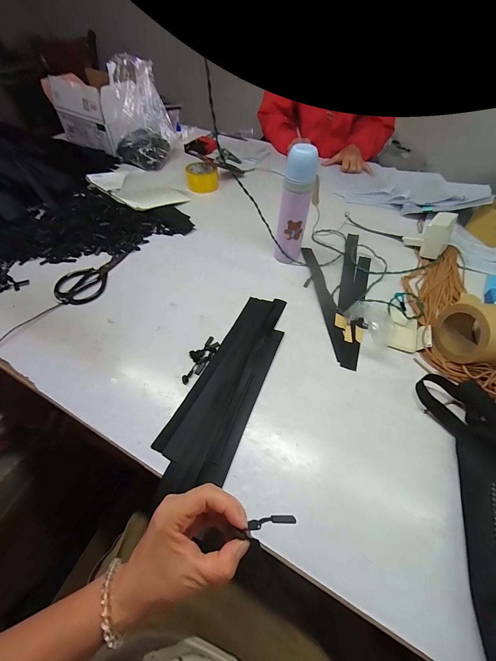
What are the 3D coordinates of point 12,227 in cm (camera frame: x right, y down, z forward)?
(-58.1, -25.5, 68.9)

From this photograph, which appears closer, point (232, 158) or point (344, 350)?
point (344, 350)

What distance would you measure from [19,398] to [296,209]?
73.8cm

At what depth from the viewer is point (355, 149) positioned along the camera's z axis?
3.329ft

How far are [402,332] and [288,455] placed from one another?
34.3 cm

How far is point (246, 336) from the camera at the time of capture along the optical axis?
54.3cm

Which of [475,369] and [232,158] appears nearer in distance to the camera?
[475,369]

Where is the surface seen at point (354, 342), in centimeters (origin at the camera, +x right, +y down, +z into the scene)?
(20.7, 2.3, 54.3)

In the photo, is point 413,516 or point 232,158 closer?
point 413,516

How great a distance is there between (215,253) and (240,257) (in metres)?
0.067

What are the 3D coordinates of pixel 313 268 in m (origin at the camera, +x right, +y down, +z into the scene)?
(0.160, -0.151, 0.681)

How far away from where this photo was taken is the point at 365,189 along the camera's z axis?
941 millimetres

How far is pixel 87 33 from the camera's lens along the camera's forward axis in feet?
6.017

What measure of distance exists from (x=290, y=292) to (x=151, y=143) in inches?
31.08

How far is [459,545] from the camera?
35.4cm

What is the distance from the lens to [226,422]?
436 mm

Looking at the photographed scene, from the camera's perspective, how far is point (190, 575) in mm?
233

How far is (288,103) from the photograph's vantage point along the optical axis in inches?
43.78

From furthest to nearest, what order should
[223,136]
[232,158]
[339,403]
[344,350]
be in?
[223,136] → [232,158] → [344,350] → [339,403]

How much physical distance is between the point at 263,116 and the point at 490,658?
1527 mm

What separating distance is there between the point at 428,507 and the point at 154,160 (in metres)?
1.171

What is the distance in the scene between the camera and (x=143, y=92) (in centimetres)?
97.8

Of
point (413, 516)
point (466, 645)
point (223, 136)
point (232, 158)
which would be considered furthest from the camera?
point (223, 136)
